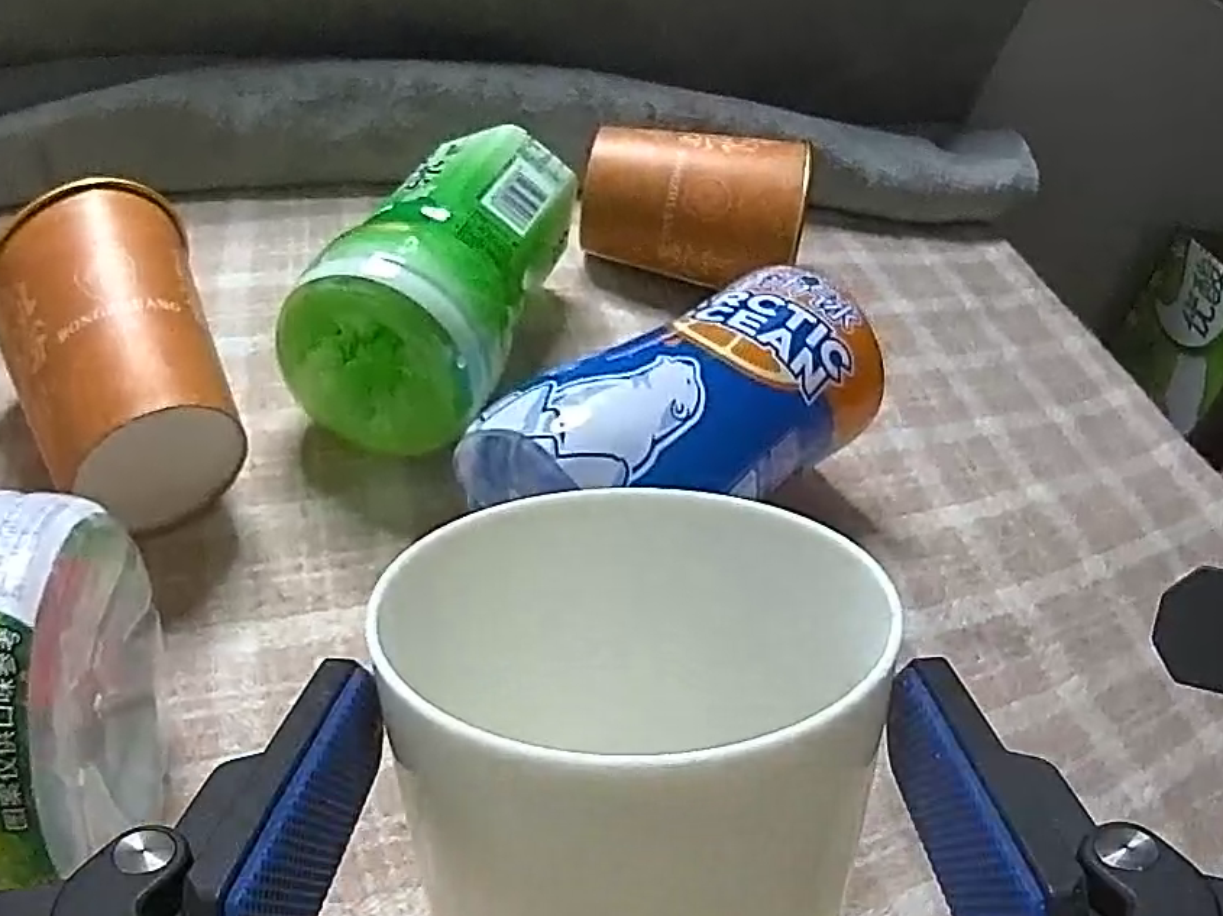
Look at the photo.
### how wide is the green bottle located at (391, 334), more than 3cm?
Yes

### The green bottle located at (391, 334) — depth in centimeters? No need to be exact. Answer in a sentence.
Its depth is about 23cm.

### Which is nearer in depth, the plain white cup located at (633, 693) or the orange paper cup located at (86, 288)? Answer in a sentence.
The plain white cup is closer to the camera.

